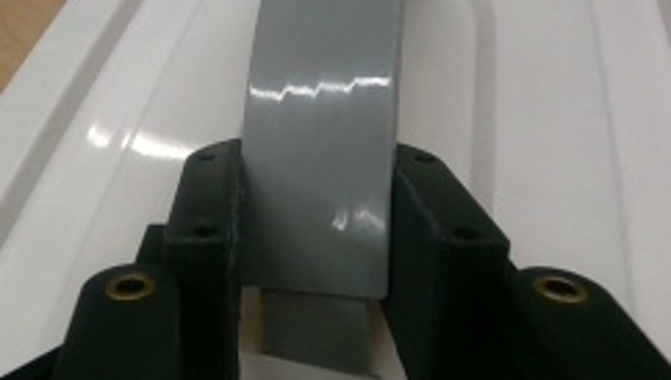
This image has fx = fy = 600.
Comparing how far the point at (209,306) and the point at (31,12) are from the camera, the farther is the point at (31,12).
The image puts the point at (214,284) at a depth of 7 centimetres.
The 3D distance between the point at (442,356) and the point at (214,284) comes to 3 centimetres.
